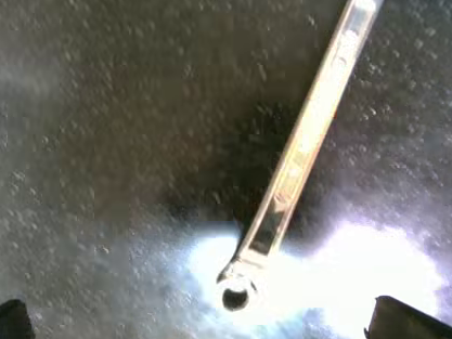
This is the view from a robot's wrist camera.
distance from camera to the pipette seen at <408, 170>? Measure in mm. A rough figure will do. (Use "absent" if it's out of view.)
absent

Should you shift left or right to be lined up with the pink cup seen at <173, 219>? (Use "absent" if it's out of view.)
absent

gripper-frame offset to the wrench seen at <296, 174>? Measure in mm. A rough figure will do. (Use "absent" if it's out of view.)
Go 40 millimeters right, 15 millimeters up and 68 millimeters forward.

